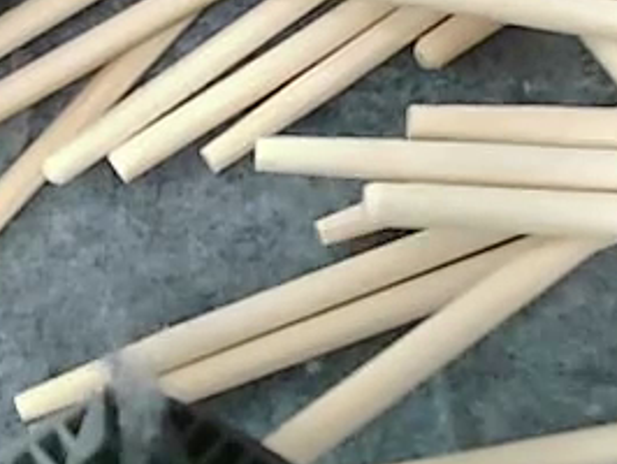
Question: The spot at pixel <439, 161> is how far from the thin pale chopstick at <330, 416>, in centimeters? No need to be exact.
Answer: About 4 centimeters.

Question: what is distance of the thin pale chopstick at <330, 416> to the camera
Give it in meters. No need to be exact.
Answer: About 0.15 meters.

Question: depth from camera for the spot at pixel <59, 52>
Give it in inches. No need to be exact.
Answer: About 7 inches.

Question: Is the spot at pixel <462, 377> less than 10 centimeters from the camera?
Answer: No.

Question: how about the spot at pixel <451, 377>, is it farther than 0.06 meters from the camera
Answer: Yes.

